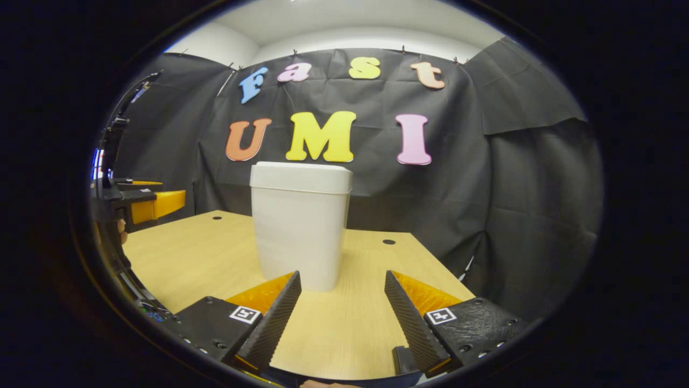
The surface at x=327, y=258 is it farther from camera than the surface at x=478, y=144? Answer yes or no.
=> no
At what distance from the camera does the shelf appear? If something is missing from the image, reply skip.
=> skip
Depth to the garbage bin, please. If something is missing from the image, reply skip.
=> approx. 0.303 m
Which is the more distant of the table at pixel x=371, y=318 and the surface at x=332, y=70? If something is missing from the image, reply skip.
=> the surface at x=332, y=70
